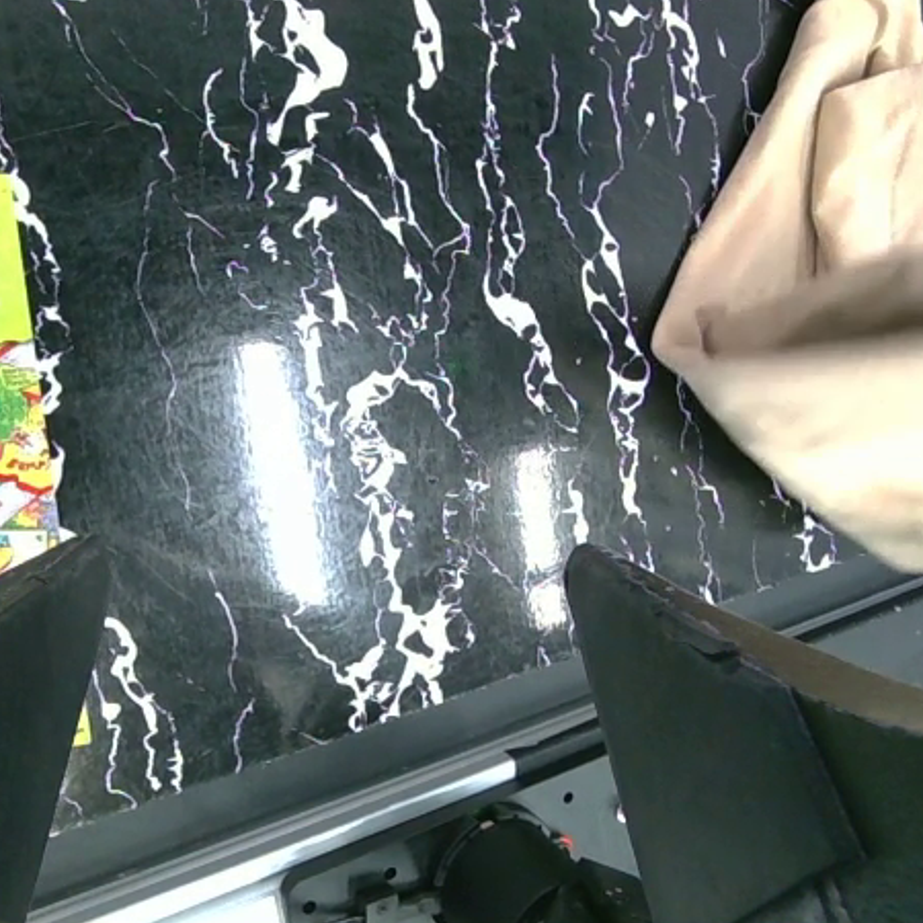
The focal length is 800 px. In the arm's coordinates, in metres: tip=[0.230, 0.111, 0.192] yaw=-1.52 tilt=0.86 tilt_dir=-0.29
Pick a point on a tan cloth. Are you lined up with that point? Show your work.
Tan cloth: pixel (831, 323)
Spot straight below the gripper: (173, 482)
Offset right in the picture ~ 0.286 m
Offset up in the picture ~ 0.073 m
Picture right, in the arm's axes = (cos(yaw), sin(yaw)) = (cos(-1.52), sin(-1.52)) = (0.051, -0.999)
Picture up, in the arm's axes = (-sin(yaw), cos(yaw)) = (0.999, 0.051)
Move = offset right * picture right + offset up * picture up = 0.286 * (0.051, -0.999) + 0.073 * (0.999, 0.051) = (0.088, -0.282) m
New position = tip + move = (0.230, 0.111) + (0.088, -0.282) = (0.318, -0.171) m
Distance to move = sqrt(0.088**2 + (-0.282)**2) = 0.295 m
Lined up (within 0.02 m)? 0.295 >= 0.02, so no
